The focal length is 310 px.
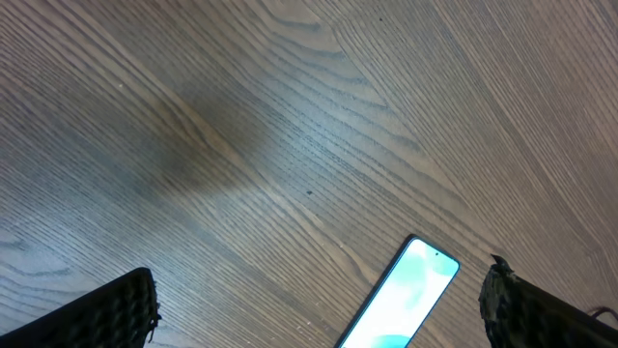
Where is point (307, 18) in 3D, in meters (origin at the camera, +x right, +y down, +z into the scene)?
(-0.002, -0.128, 0.256)

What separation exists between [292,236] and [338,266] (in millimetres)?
60

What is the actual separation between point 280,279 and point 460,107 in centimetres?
24.4

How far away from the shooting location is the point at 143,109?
24.0 cm

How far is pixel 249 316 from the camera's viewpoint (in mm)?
302

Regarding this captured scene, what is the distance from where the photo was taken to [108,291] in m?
0.077

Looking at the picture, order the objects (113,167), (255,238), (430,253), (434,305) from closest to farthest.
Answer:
(113,167), (255,238), (430,253), (434,305)

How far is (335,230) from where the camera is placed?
0.304 meters

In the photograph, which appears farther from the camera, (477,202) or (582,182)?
(582,182)

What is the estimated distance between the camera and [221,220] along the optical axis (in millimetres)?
275

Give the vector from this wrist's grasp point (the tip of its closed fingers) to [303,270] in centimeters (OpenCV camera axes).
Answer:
(-0.5, 5.9, 21.0)

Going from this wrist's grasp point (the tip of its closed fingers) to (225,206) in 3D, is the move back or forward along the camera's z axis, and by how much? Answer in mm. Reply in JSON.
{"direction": "forward", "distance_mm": 177}

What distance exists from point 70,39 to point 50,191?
0.373ft

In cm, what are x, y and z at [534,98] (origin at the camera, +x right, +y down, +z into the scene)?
(23.9, -8.2, 33.0)

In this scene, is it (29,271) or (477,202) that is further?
(477,202)

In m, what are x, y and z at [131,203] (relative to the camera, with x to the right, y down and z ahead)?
(-0.144, 0.023, 0.253)

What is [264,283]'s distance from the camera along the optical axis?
29.8 centimetres

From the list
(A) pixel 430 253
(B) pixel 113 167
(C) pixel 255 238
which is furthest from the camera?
(A) pixel 430 253

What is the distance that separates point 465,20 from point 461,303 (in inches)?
12.10

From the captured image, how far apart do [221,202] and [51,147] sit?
0.427ft

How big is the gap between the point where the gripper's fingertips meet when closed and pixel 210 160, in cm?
19.0

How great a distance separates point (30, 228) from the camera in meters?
0.238

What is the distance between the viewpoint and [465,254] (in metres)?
0.354

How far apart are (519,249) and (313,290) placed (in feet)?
0.845

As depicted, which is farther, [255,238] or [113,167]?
[255,238]

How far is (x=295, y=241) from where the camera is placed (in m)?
0.296

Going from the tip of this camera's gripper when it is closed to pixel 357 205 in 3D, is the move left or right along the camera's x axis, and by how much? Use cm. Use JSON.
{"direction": "right", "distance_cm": 4.7}
